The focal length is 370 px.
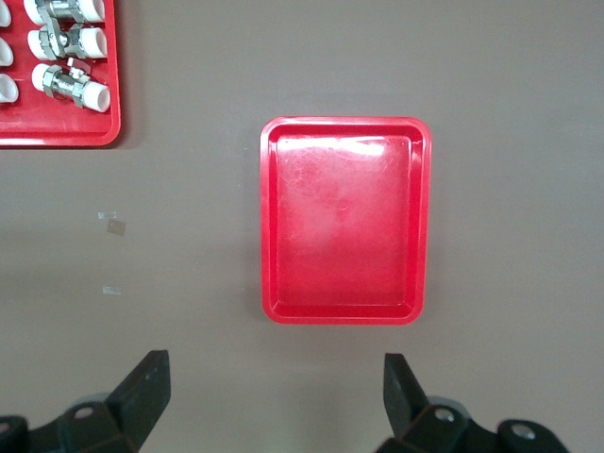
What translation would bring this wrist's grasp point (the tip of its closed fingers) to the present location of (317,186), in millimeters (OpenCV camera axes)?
(32, -128, 437)

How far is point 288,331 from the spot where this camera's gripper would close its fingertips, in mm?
488

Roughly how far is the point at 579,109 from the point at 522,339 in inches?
15.37

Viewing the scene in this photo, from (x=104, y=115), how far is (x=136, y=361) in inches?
16.80

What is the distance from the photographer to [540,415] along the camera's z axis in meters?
0.649

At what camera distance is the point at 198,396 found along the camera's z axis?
0.656m

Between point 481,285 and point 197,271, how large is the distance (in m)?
0.485

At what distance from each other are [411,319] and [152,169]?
49.4 centimetres

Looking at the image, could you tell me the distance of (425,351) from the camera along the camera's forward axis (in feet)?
2.088

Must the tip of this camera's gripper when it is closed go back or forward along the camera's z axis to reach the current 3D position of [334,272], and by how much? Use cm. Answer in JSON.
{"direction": "forward", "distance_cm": 45.6}

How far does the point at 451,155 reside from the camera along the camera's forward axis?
0.590 metres

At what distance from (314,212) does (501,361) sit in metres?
0.421

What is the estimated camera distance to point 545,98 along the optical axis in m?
0.575

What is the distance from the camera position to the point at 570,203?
597 millimetres

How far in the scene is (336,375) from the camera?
25.41 inches

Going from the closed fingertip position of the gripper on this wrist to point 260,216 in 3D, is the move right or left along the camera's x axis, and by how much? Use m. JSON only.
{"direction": "left", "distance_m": 0.058}

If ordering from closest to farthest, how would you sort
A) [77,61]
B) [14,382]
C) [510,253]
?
[77,61] < [510,253] < [14,382]

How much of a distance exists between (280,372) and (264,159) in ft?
1.222

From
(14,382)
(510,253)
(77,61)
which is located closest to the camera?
(77,61)

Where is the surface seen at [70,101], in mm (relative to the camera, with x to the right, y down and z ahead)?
(-378, -205, 585)

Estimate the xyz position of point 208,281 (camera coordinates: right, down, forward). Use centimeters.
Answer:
(-16.5, 9.2, 62.6)

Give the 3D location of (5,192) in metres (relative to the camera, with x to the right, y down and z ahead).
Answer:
(-0.505, -0.061, 0.610)

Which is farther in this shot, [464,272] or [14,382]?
[14,382]

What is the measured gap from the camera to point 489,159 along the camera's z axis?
0.590 m

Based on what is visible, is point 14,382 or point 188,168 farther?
point 14,382

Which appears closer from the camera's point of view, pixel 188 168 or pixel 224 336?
pixel 188 168

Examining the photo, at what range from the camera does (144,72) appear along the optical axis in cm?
58.0
